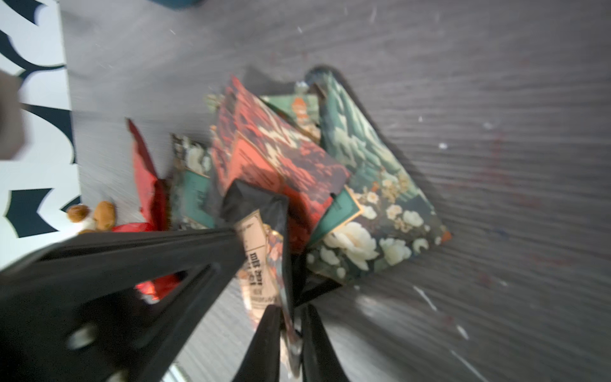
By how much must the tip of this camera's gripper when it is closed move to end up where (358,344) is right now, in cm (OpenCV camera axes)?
(2.7, 1.3, 0.1)

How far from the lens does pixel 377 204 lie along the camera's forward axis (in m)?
0.08

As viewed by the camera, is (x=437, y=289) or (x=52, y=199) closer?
(x=437, y=289)

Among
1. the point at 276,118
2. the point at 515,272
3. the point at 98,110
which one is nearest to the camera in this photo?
the point at 515,272

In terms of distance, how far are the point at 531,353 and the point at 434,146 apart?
0.204 ft

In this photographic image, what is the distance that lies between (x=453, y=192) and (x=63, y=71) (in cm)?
74.2

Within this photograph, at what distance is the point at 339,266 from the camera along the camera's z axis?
3.58 inches

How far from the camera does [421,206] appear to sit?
7.3 cm

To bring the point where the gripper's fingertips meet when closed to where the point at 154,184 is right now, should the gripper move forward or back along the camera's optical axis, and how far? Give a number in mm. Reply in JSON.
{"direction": "forward", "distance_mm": 68}

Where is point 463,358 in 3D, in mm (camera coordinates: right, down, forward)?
(56, 52, 72)

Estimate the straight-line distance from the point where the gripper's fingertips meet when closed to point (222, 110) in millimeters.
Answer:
98

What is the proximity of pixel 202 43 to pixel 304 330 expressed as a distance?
0.533ft

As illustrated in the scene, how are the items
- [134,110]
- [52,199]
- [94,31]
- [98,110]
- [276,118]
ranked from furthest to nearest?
[52,199] > [98,110] > [94,31] > [134,110] > [276,118]

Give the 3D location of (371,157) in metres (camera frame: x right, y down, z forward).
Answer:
(0.029, -0.012, 0.081)

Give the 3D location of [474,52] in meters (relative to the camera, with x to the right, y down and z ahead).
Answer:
(0.051, -0.037, 0.061)

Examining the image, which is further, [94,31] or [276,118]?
[94,31]

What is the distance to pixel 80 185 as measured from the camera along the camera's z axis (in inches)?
19.35

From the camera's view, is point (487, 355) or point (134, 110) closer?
point (487, 355)

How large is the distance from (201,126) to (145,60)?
10.7 centimetres

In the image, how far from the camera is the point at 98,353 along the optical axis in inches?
2.94

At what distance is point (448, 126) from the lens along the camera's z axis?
67mm

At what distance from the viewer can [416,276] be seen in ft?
0.26

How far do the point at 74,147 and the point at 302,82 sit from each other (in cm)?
68.6

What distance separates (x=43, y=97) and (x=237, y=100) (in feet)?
2.16

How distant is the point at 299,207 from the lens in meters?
0.09

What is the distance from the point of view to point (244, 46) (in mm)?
116

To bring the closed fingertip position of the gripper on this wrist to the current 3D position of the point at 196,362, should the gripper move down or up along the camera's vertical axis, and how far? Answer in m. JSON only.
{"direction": "down", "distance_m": 0.102}
